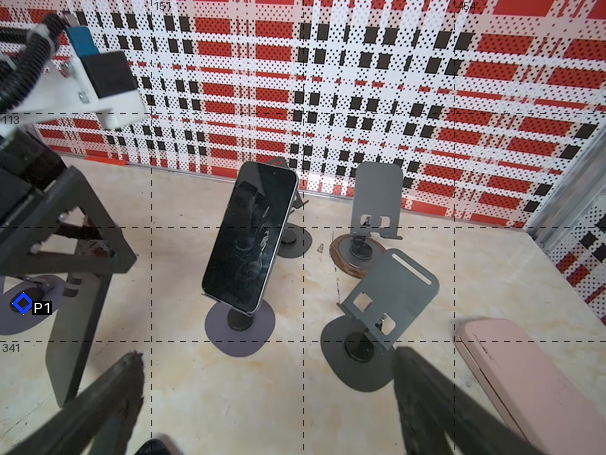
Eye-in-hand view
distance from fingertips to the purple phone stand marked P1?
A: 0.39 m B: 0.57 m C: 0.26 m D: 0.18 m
A
